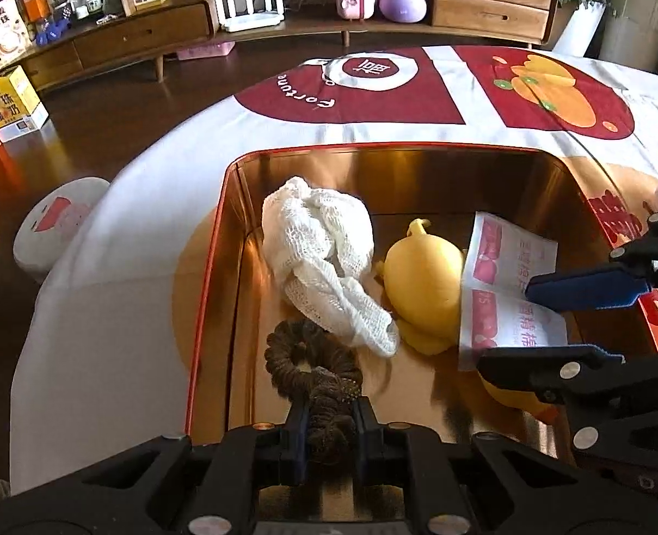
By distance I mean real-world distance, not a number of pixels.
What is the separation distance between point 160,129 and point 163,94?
27.7cm

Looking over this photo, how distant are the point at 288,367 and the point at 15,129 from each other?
201.9cm

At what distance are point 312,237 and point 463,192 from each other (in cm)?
10.7

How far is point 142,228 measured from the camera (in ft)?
0.884

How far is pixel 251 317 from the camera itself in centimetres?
20.5

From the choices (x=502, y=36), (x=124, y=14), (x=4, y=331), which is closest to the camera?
(x=4, y=331)

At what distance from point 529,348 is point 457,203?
0.421ft

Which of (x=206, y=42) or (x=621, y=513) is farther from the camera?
(x=206, y=42)

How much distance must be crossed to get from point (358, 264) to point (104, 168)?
4.284ft

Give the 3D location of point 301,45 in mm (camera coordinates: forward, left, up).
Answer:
(1613, 121, 986)

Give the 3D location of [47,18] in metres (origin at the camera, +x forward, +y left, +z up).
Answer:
(1.310, 1.316, 1.228)

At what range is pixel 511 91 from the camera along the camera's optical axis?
378 mm

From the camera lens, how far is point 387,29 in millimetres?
1427

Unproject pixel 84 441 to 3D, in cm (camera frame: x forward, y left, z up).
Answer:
(17.5, 13.1, -8.9)

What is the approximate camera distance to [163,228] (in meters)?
0.268

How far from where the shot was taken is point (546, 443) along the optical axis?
0.158m

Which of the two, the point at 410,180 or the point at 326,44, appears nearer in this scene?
the point at 410,180

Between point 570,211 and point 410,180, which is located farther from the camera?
point 410,180

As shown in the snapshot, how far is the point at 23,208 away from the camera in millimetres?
1130

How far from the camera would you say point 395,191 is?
235 millimetres

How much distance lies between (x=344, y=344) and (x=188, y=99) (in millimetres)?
1512

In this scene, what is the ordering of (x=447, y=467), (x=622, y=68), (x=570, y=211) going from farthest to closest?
1. (x=622, y=68)
2. (x=570, y=211)
3. (x=447, y=467)

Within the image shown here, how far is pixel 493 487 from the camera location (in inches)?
2.77
